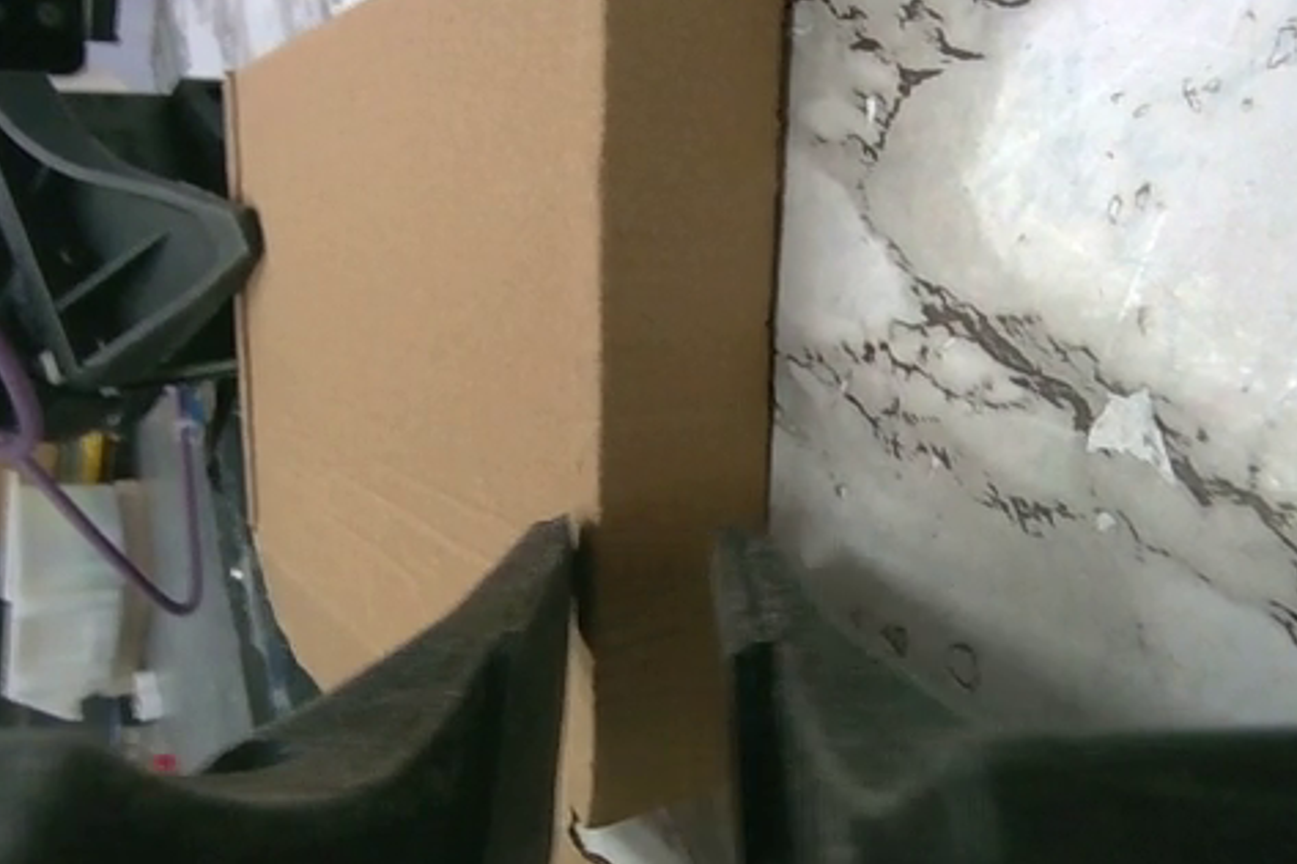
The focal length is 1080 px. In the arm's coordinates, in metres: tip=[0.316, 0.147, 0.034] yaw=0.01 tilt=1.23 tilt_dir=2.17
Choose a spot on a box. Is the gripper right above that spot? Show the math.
Box: pixel (511, 168)
Going straight down, the gripper lands at: (646, 540)
Error right in the image ~ -0.023 m
Error up in the image ~ 0.055 m
Image right, in the arm's axes = (cos(yaw), sin(yaw)) = (cos(0.01), sin(0.01)) = (1.000, 0.010)
Image up, in the arm's axes = (-sin(yaw), cos(yaw)) = (-0.010, 1.000)
Move = error right * image right + error up * image up = -0.023 * (1.000, 0.010) + 0.055 * (-0.010, 1.000) = (-0.024, 0.055) m
Goal = tip + move = (0.316, 0.147) + (-0.024, 0.055) = (0.292, 0.202) m
Length of the move = sqrt((-0.024)**2 + 0.055**2) = 0.060 m
Lined up (within 0.02 m)? 0.060 >= 0.02, so no
